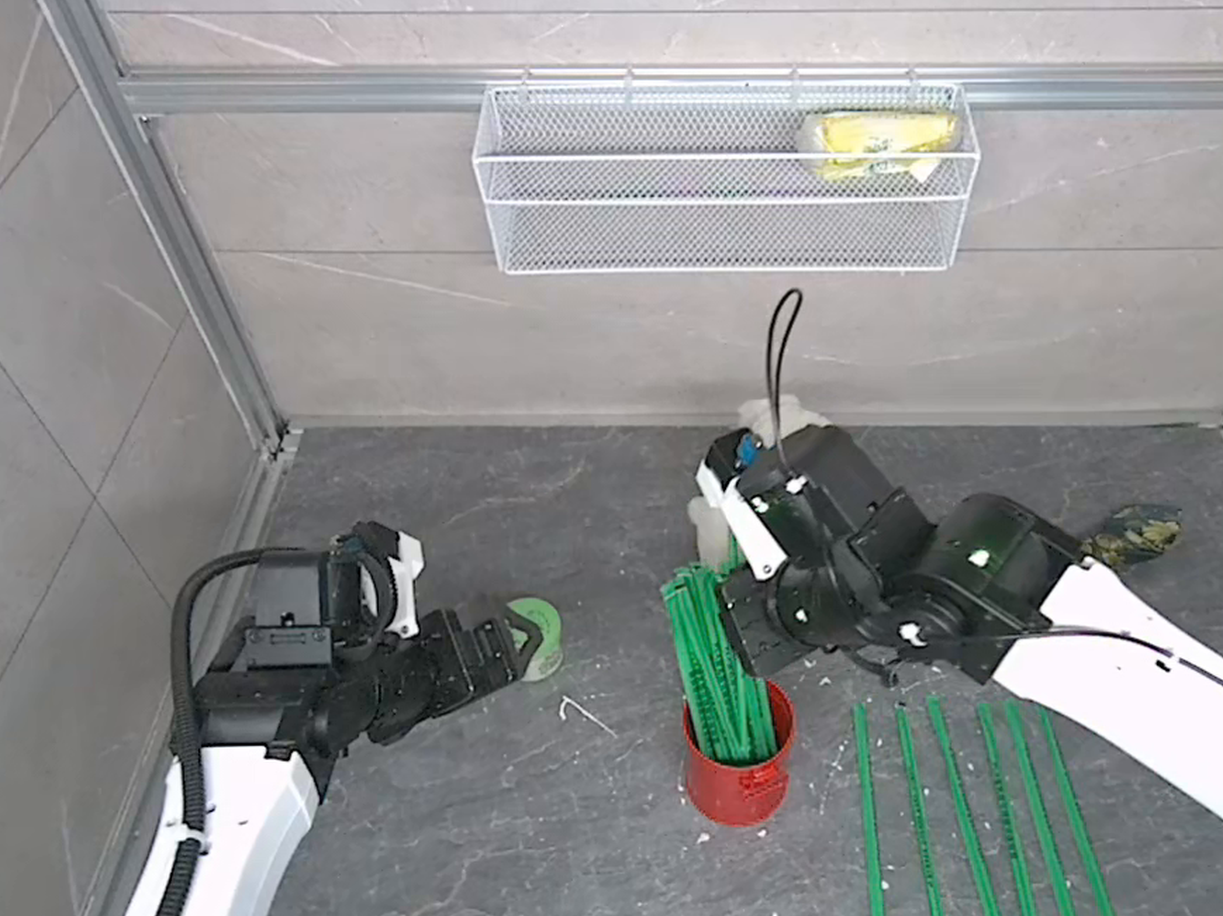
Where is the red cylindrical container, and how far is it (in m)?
(736, 795), 0.853 m
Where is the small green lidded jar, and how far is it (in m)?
(539, 612), 1.003 m
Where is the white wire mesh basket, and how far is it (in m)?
(864, 176), 0.908 m
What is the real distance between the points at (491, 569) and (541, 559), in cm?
5.3
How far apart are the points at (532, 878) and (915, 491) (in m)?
0.589
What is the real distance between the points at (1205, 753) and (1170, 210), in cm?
76.6
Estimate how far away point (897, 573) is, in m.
0.533
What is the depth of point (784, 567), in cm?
63.2
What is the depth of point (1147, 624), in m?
0.483
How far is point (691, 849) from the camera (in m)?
0.902
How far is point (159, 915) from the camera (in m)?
0.450
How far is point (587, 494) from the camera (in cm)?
117.1
